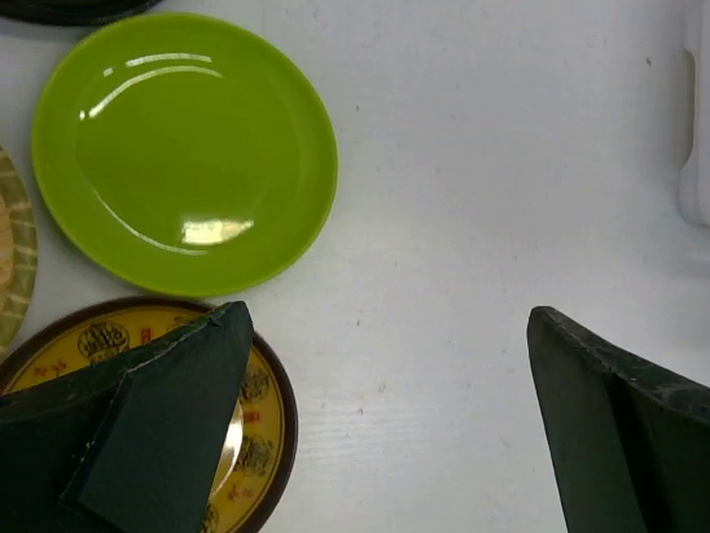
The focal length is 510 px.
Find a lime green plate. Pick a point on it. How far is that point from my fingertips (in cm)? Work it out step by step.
Where the fingertips would meet: at (386, 316), depth: about 14.9 cm
Lime green plate: at (185, 147), depth: about 27.7 cm
Ahead = object depth - fingertip depth = 27.7 - 14.9 = 12.8 cm
Right of the fingertips: about -11.5 cm
Down from the fingertips: about -7.8 cm
Distance = sqrt(ahead^2 + right^2 + down^2) = sqrt(12.8^2 + (-11.5)^2 + (-7.8)^2) = 18.9 cm
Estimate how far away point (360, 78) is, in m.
0.330
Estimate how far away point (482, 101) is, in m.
0.372
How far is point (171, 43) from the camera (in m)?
0.269
